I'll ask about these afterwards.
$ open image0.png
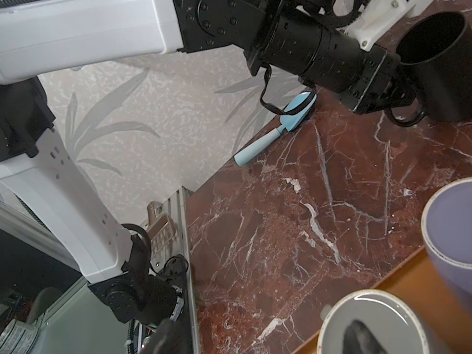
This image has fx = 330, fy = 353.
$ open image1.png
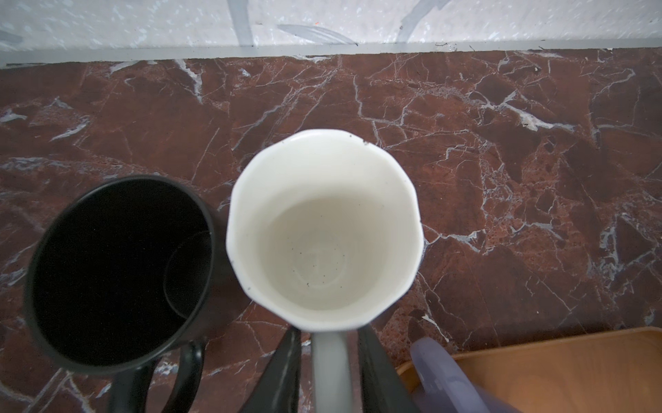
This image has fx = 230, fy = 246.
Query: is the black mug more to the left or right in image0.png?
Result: Right
